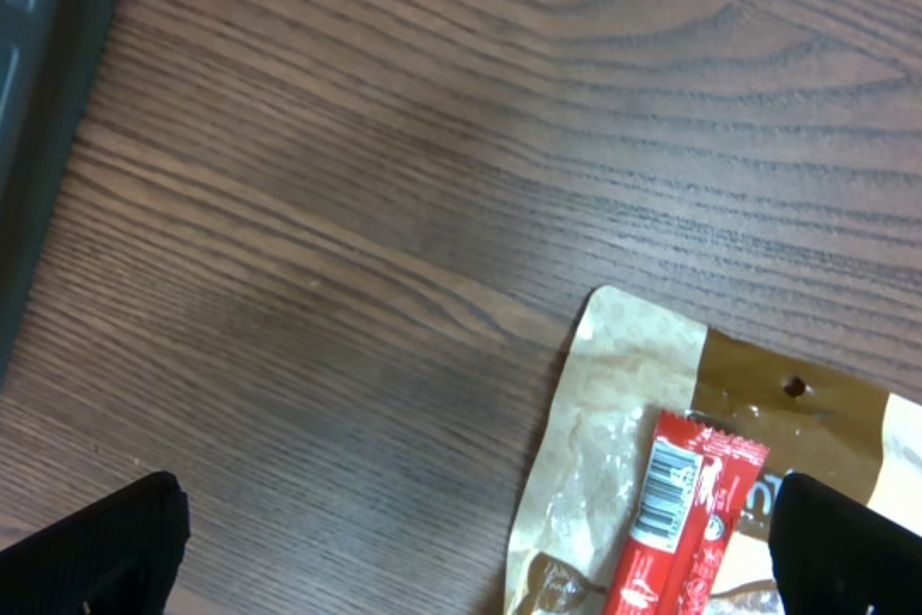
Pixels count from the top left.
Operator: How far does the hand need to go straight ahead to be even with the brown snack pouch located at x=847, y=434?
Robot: 0.081 metres
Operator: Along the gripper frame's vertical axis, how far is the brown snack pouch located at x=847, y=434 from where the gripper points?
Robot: 0.050 metres down
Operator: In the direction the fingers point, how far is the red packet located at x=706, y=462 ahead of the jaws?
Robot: 0.063 metres
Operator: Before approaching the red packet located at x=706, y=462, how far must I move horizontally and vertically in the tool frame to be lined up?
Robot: 0.073 metres to the right / 0.046 metres down
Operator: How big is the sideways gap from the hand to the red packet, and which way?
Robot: 0.073 metres to the right
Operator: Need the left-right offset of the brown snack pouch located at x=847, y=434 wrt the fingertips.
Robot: 0.130 metres to the right
